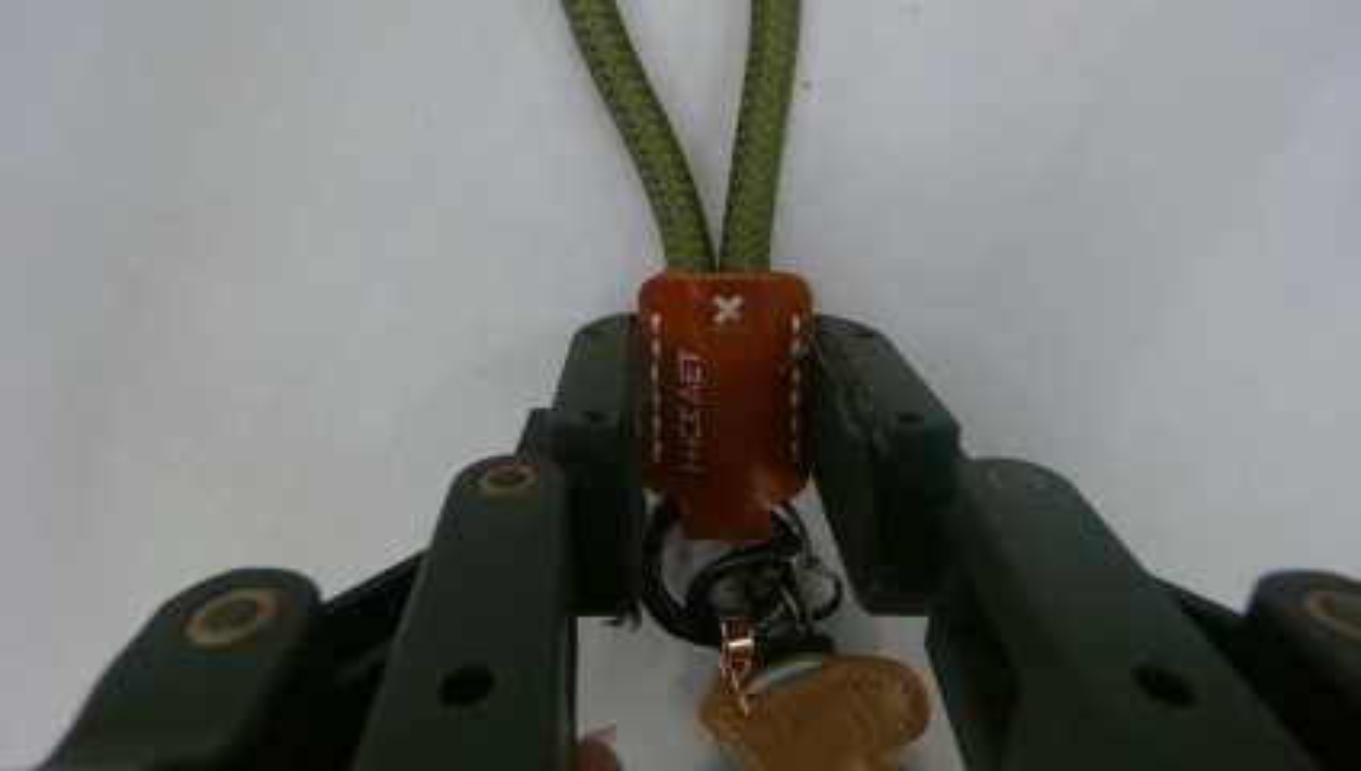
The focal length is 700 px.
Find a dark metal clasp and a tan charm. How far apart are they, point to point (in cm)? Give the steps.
Dark metal clasp: pixel (730, 570), depth ≈ 9.6 cm
Tan charm: pixel (820, 714), depth ≈ 11.2 cm
Offset in the image plane ≈ 3.2 cm
Depth offset = 11.2 - 9.6 = 1.6 cm
Straight-line distance = sqrt(offset in the image plane^2 + depth offset^2) = sqrt(3.2^2 + 1.6^2) = 3.6 cm
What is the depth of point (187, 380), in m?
0.111
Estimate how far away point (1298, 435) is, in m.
0.117
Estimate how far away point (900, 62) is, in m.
0.104
